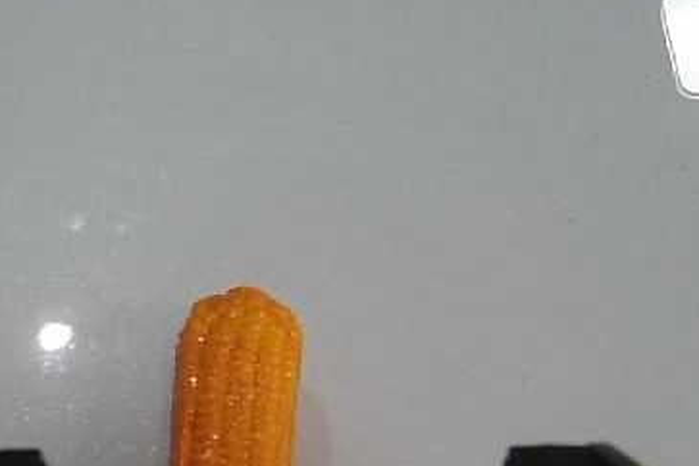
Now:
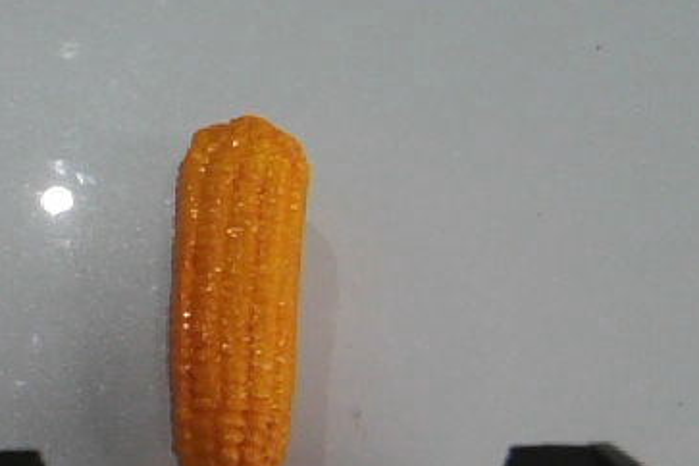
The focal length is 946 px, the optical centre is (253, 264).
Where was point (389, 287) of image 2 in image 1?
[381, 452]
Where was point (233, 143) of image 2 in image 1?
[231, 314]
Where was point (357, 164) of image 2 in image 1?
[348, 330]
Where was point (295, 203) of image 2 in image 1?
[289, 371]
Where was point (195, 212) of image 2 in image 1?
[194, 381]
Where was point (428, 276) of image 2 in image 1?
[418, 440]
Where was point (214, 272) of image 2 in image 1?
[212, 439]
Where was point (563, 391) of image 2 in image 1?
out of view
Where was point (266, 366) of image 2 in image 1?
out of view
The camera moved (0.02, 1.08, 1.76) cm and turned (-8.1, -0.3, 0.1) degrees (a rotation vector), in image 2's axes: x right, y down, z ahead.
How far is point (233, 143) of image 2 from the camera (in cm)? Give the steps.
Match in image 1: (231, 314)
Lens distortion: small
With the camera's turn undone = (231, 314) rotated by (8.1, 0.3, -0.1) degrees = (236, 180)
Disparity in y = 180 - 143 = 37 px
Pixels from centre = 180 - 264 = -84 px
Depth = (focal length * move down - pixels from centre * move ahead) / disparity = (946 * 1.08 - (-84) * 1.76) / 37 = (1021.68 - (-147.84)) / 37 = 1169.52 / 37 = 31.6 cm
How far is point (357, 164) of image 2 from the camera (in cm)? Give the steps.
Match in image 1: (348, 330)
Lens distortion: small
With the camera's turn undone = (348, 330) rotated by (8.1, 0.3, -0.1) degrees = (353, 196)
Disparity in y = 196 - 164 = 32 px
Pixels from centre = 196 - 264 = -68 px
Depth = (focal length * move down - pixels from centre * move ahead) / disparity = (946 * 1.08 - (-68) * 1.76) / 32 = (1021.68 - (-119.68)) / 32 = 1141.36 / 32 = 35.7 cm
